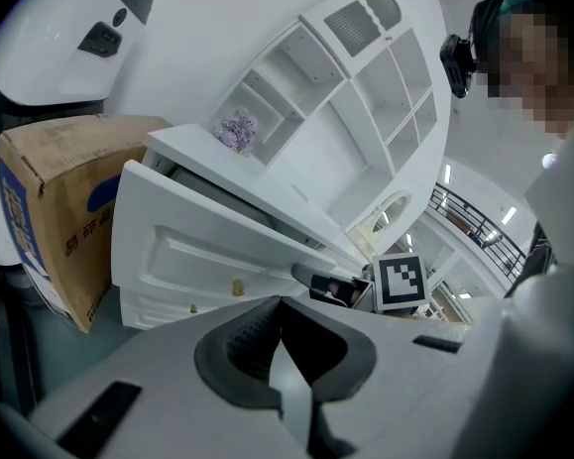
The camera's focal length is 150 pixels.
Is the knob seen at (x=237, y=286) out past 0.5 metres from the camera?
no
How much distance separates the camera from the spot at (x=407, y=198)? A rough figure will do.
Estimated at 151 centimetres.
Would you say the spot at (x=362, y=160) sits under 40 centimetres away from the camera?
no
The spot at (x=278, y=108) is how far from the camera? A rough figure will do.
Maybe 55 centimetres.
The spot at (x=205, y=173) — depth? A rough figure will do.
Roughly 17 centimetres.
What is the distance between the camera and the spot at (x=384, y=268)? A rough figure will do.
Approximately 16 centimetres.
